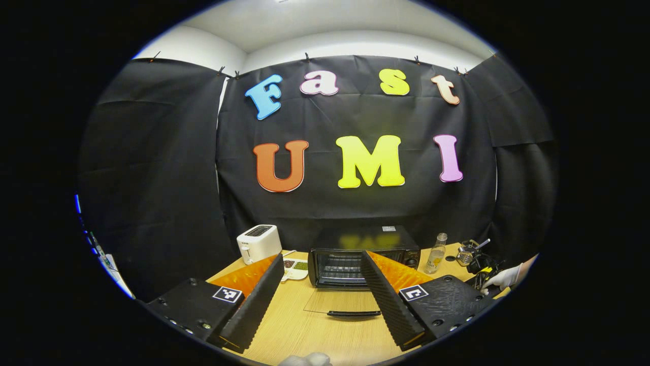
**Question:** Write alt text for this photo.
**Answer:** Fisheye view of a gripper over a wooden table with kitchen appliances, in front of a black curtain bearing colorful letters.

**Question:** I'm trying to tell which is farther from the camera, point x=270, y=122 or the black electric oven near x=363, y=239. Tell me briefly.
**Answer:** Point x=270, y=122, I'd say.

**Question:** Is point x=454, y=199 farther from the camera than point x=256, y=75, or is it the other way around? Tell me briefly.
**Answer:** Probably point x=256, y=75.

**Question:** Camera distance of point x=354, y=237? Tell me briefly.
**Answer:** Estimated at 49.5 cm.

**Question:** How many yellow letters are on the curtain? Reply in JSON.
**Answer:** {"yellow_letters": 2}

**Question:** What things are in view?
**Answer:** A wooden table with a black oven, a white toaster and a clear bottle, two gripper fingers, and black curtains with colorful letters on them.

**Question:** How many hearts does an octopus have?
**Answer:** An octopus has three hearts.

